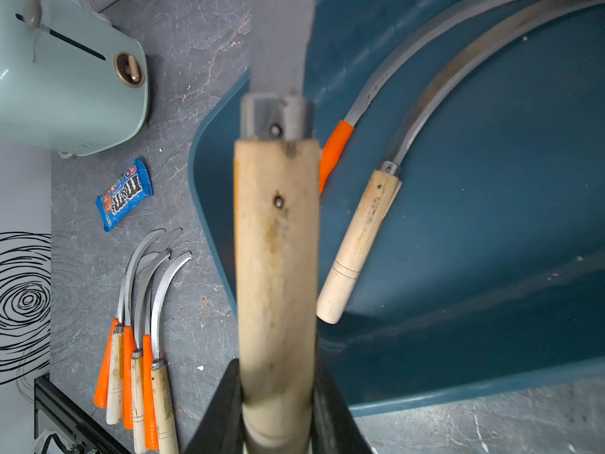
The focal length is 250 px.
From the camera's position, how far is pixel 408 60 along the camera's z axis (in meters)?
0.214

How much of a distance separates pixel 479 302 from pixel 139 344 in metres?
0.431

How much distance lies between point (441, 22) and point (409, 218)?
138 millimetres

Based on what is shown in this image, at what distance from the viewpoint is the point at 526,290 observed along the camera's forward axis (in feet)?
0.622

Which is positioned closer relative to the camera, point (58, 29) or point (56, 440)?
point (58, 29)

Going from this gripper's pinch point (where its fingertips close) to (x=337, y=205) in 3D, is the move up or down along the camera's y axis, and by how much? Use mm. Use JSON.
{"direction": "up", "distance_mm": 69}

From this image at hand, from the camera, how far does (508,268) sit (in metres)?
0.195

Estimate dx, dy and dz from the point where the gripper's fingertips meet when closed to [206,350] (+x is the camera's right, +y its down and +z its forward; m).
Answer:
(-0.117, 0.100, 0.226)

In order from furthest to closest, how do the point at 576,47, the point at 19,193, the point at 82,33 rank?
the point at 19,193, the point at 82,33, the point at 576,47

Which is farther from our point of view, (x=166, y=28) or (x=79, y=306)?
(x=79, y=306)

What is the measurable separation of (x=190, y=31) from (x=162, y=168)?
17.3 centimetres

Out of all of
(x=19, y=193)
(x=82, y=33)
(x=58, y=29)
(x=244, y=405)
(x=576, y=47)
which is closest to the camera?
(x=244, y=405)

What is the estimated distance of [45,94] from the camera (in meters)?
0.246

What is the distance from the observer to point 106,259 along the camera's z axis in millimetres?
416

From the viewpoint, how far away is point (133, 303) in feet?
1.256

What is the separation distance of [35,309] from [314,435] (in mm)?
809

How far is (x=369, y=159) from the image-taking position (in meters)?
0.228

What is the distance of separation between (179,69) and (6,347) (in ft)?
2.260

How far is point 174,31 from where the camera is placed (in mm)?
334

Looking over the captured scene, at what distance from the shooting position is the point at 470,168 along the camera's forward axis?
0.660 feet

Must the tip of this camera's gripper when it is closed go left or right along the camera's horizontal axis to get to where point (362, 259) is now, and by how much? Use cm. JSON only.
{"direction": "right", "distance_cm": 5.7}

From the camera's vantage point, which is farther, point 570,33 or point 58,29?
point 58,29

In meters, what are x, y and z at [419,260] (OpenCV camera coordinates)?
(0.093, 0.025, 0.216)

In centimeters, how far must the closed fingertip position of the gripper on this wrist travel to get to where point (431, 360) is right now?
13.3

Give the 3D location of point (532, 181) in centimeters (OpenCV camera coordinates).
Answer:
(15.4, -2.8, 18.9)

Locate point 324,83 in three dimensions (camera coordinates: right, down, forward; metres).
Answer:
(0.019, -0.122, 0.234)

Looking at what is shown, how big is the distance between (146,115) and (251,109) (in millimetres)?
378
